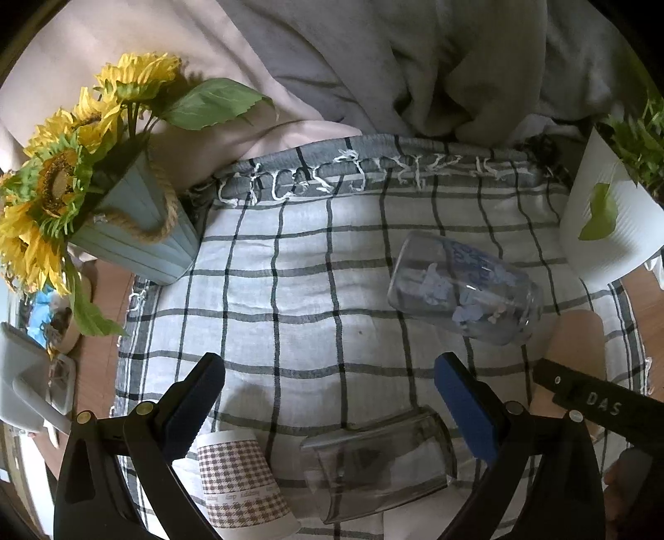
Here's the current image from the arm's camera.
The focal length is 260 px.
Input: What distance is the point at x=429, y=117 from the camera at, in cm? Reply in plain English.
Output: The distance between the lens and the point at x=429, y=117 is 24.4 centimetres.
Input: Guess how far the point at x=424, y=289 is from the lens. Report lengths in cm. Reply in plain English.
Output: In camera coordinates, the point at x=424, y=289 has a depth of 16.8 centimetres.
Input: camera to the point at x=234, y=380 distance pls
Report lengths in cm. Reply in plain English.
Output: The point at x=234, y=380 has a depth from the camera of 22.2 centimetres.
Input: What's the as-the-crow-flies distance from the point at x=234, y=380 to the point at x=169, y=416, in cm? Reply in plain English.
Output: As the crow flies, the point at x=234, y=380 to the point at x=169, y=416 is 17.2 centimetres.
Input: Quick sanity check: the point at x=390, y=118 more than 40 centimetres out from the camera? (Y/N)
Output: N.
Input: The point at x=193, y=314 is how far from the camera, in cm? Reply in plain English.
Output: The point at x=193, y=314 appears at a camera distance of 26.7 centimetres.
